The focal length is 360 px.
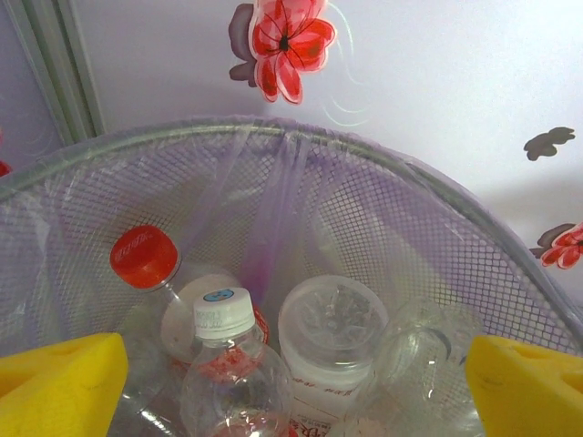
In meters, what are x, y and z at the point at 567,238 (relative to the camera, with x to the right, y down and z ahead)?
(0.335, 0.024, 0.430)

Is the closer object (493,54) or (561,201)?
(493,54)

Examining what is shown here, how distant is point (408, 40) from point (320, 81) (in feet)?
0.269

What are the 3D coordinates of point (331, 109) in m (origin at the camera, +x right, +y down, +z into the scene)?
(0.039, -0.106, 0.350)

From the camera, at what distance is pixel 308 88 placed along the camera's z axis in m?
0.337

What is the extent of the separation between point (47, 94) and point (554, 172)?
1.688ft

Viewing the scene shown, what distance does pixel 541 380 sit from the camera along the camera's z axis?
6.4 cm

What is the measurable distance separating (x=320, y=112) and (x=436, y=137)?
0.118m

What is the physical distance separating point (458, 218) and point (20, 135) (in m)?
0.385

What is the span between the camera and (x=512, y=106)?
12.43 inches

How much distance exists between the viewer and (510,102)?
0.313 meters

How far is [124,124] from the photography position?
0.406 m

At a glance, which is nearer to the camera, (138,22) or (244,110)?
(138,22)

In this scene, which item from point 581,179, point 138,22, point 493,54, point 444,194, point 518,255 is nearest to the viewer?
point 518,255

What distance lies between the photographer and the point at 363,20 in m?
0.283

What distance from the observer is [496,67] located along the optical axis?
11.53 inches

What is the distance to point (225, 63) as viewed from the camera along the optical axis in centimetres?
33.0
